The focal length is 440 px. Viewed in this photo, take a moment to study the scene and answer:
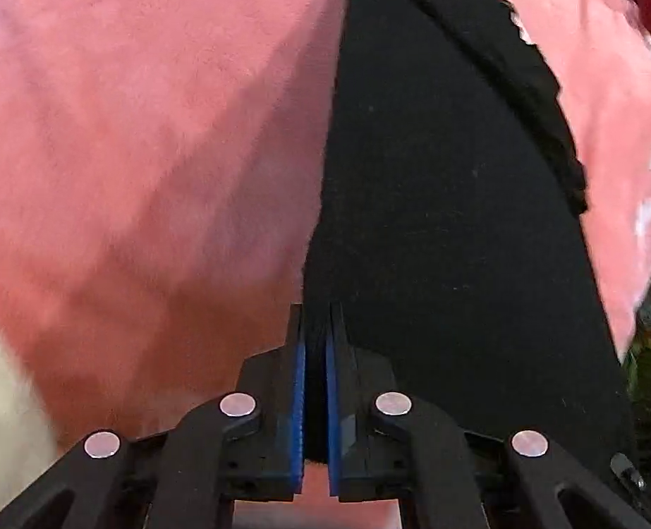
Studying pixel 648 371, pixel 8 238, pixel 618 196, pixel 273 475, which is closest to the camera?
pixel 273 475

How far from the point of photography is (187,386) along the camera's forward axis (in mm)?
214

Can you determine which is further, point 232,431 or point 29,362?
point 29,362

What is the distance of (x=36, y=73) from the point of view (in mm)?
174

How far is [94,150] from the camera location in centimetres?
19.1

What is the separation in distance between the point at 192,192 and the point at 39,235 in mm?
83

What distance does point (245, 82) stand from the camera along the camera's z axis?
24.2 centimetres

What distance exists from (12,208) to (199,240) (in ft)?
0.326

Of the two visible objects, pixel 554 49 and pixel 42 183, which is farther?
pixel 554 49

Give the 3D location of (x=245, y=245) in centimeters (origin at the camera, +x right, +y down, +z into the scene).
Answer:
(-4.4, -1.0, 23.6)

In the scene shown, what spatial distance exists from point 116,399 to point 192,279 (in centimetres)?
7.5

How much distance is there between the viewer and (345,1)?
0.966 ft

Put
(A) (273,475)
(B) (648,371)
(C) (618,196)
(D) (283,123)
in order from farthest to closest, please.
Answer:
(B) (648,371)
(C) (618,196)
(D) (283,123)
(A) (273,475)

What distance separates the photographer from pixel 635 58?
0.754 m

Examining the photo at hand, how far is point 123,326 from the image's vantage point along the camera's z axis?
19.7cm

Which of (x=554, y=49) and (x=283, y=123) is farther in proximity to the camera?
(x=554, y=49)

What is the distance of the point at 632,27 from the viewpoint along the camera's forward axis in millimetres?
788

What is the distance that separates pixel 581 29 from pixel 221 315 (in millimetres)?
1008

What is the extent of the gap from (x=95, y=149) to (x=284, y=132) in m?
0.113

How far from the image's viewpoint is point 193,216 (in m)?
0.220

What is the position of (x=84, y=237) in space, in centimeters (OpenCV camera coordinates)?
(-11.6, -1.0, 18.8)

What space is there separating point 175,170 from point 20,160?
83 mm

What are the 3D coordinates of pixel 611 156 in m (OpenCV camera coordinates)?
(0.562, -0.191, 0.703)
